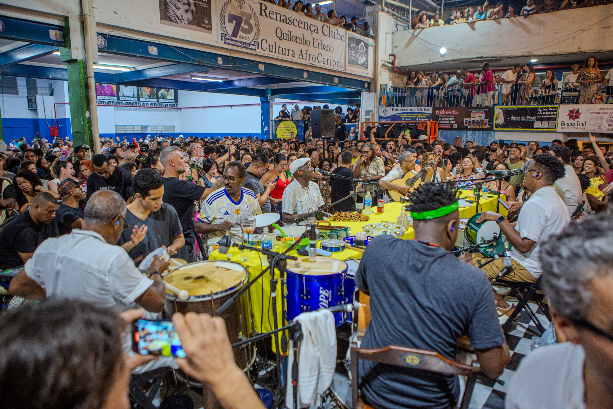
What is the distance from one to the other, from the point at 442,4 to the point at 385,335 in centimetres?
1944

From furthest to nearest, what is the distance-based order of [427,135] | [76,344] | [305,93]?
1. [305,93]
2. [427,135]
3. [76,344]

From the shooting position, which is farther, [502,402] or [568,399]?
[502,402]

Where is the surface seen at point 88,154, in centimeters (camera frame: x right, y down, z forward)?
(-398, -90, 674)

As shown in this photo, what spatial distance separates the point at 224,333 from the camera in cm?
103

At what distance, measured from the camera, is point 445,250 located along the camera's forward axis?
218 centimetres

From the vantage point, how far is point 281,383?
2.73m

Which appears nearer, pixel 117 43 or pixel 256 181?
pixel 256 181

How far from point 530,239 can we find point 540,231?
0.39 feet

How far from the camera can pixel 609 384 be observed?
870mm

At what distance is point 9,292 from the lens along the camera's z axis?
2459mm

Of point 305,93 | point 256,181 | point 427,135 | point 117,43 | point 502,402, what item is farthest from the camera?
point 305,93

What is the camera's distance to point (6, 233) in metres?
3.30

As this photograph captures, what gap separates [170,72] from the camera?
40.6ft

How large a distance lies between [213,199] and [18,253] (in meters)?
1.92

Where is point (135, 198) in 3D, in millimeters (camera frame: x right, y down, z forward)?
(-1652, -62, 3568)

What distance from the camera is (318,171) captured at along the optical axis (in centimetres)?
414

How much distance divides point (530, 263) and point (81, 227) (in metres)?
4.82

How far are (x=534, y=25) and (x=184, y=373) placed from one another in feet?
56.1

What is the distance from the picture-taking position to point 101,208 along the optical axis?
2404 millimetres

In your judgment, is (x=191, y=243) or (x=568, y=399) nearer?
(x=568, y=399)

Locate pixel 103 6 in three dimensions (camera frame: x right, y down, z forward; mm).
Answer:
(-3877, -3783, 7078)

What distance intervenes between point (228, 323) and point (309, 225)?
1292 millimetres
